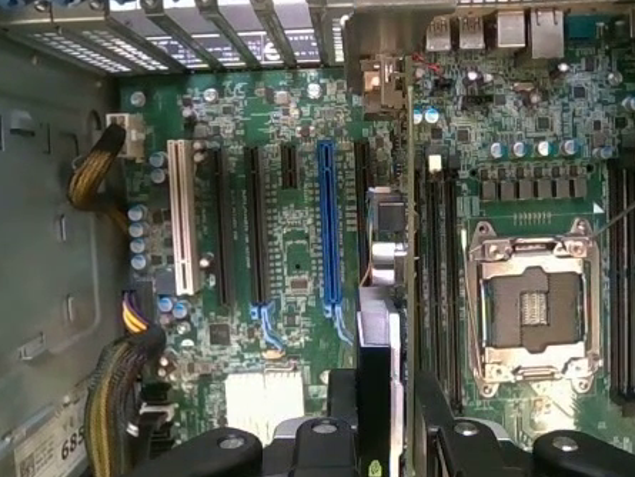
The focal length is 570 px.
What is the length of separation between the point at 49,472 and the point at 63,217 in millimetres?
114

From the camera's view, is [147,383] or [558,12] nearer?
[558,12]

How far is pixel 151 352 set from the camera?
0.270 metres

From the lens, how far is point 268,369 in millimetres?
330

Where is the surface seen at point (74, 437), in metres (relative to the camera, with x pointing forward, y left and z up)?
(0.280, 0.117, -0.096)

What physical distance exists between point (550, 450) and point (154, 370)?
0.261 metres

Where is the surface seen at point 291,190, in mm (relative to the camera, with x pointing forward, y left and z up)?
(319, 14, 27)

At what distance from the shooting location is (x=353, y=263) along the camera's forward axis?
322mm

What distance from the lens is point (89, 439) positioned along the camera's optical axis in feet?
0.838

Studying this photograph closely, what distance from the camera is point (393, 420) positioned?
140 millimetres

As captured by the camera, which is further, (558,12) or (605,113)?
(605,113)

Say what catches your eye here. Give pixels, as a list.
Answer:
- gpu (381,280)

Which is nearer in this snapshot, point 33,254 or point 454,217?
point 33,254

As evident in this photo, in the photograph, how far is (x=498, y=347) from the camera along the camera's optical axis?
32.2 cm

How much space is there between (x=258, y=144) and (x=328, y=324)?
11.0 cm

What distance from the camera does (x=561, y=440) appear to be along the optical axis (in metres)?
0.106

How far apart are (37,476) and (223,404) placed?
0.355ft

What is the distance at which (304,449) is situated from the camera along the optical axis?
105 millimetres
